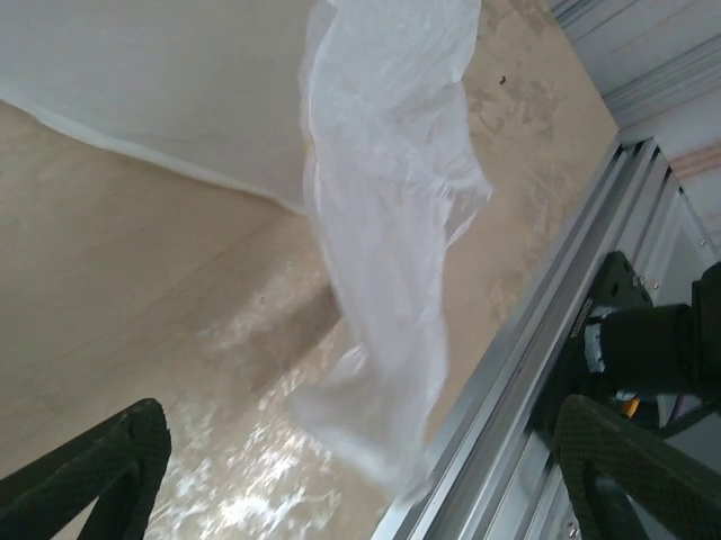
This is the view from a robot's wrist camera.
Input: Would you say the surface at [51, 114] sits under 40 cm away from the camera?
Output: Yes.
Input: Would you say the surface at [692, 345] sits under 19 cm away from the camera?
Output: No.
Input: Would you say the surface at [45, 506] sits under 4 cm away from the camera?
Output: No.
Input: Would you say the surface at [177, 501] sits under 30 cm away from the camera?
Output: Yes.
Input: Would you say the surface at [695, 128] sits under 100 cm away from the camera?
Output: Yes.
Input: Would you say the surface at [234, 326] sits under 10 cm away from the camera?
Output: No.
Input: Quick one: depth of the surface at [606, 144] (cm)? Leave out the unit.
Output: 44.3
